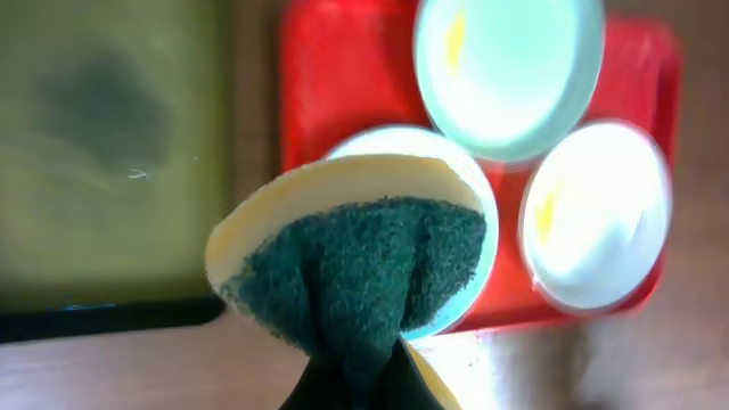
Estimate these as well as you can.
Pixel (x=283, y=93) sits 29.6 cm from the camera.
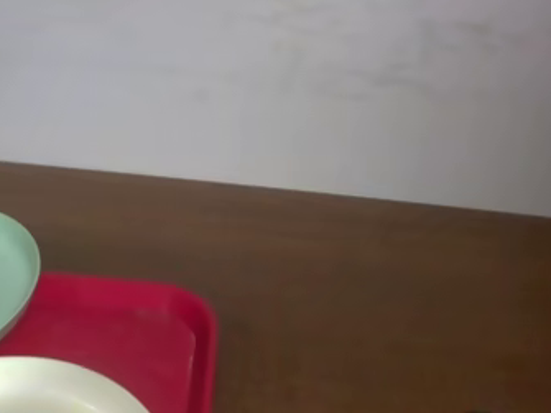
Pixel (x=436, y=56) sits 58.5 cm from the camera.
